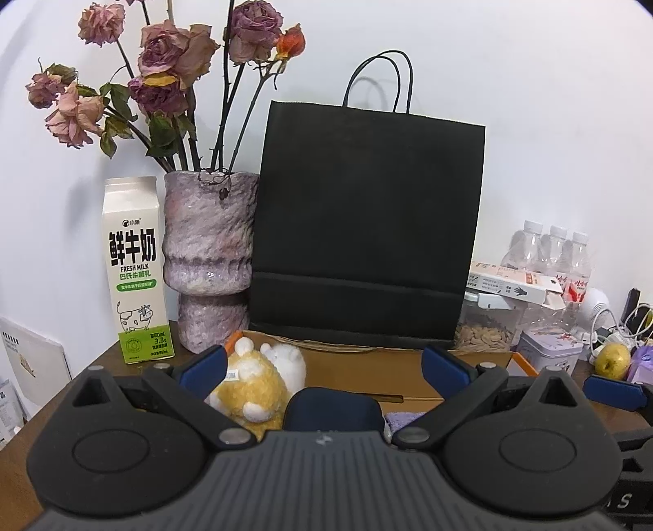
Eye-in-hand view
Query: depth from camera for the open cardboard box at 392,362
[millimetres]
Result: 314 mm.
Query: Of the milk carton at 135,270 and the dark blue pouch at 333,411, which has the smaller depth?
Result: The dark blue pouch.
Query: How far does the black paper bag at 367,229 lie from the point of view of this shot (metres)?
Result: 0.328 m.
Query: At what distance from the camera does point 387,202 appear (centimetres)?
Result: 32.0 cm.
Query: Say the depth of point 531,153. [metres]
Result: 0.390 m.
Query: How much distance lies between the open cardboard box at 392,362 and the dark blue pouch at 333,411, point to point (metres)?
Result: 0.132 m.
